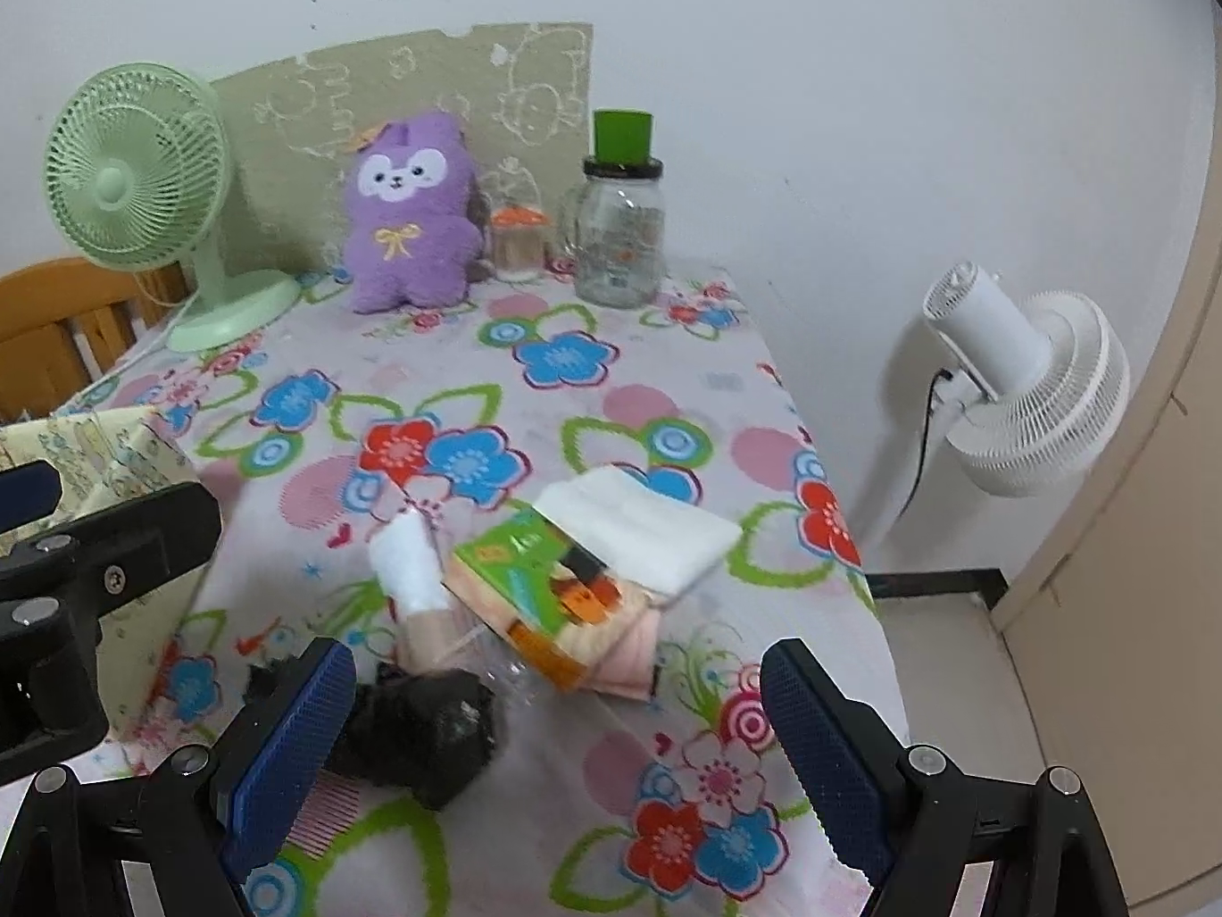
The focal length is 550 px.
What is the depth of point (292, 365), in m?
0.442
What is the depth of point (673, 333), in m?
0.466
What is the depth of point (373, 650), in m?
0.248
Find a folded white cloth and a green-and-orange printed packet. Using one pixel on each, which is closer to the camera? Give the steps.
Folded white cloth: at (642, 527), depth ≈ 25.8 cm
Green-and-orange printed packet: at (544, 589), depth ≈ 21.5 cm
Compare the depths: 21.5 < 25.8
Answer: green-and-orange printed packet
